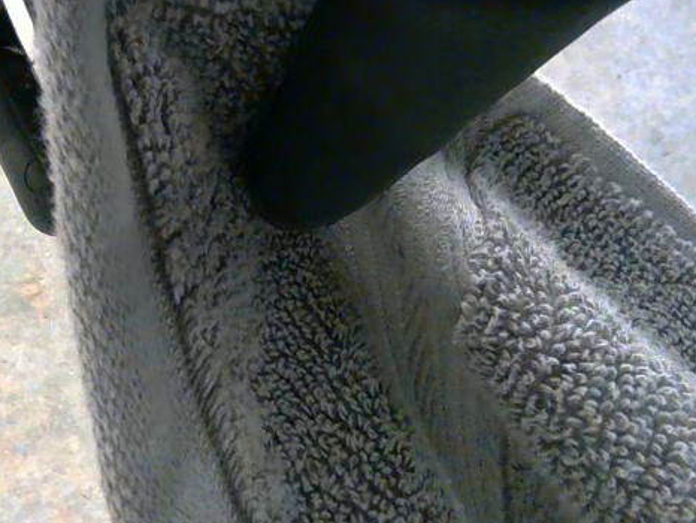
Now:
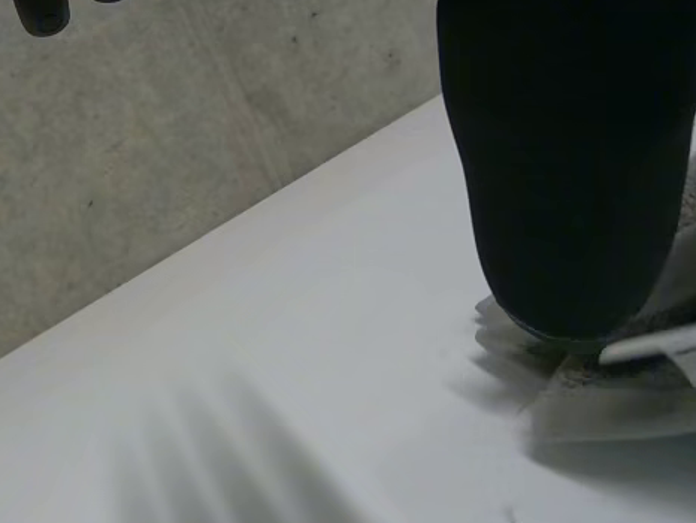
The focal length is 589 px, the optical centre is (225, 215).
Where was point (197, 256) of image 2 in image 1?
out of view
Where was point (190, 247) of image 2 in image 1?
out of view
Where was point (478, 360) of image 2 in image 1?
out of view
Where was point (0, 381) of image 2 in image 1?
out of view
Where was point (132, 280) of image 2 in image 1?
out of view
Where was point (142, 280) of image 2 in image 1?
out of view
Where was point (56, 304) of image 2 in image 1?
out of view
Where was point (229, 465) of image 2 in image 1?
out of view
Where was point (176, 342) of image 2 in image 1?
out of view
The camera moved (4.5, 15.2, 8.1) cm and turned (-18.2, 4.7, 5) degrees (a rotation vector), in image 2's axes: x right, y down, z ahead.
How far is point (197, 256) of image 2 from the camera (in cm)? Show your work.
Same point in image 1: out of view, so can't triangulate
Estimated depth ≈ 64.1 cm
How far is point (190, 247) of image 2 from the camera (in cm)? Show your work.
Same point in image 1: out of view, so can't triangulate
Estimated depth ≈ 68.8 cm
